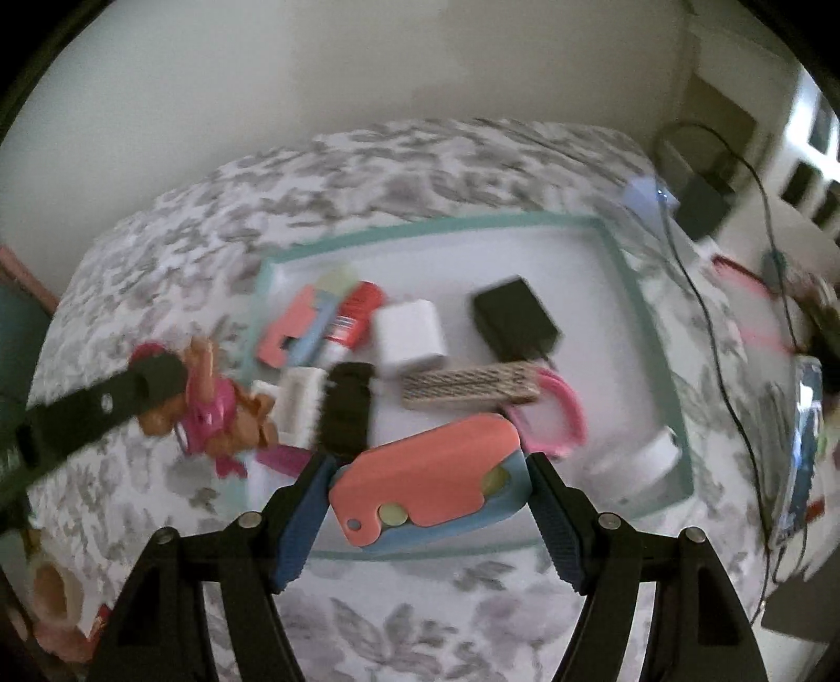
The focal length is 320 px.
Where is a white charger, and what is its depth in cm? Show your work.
Location: (409, 339)
Opposite edges: (401, 302), (413, 371)
Size in pixels = √((413 − 401)² + (371 − 302)²) = 70 px
Real size ≈ 4.5 cm
Distance from the camera = focal length × real size ÷ size in pixels = 320 × 4.5 ÷ 70 = 20.6 cm
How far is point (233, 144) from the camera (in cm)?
39.9
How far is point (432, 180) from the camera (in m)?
0.296
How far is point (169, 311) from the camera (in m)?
0.280
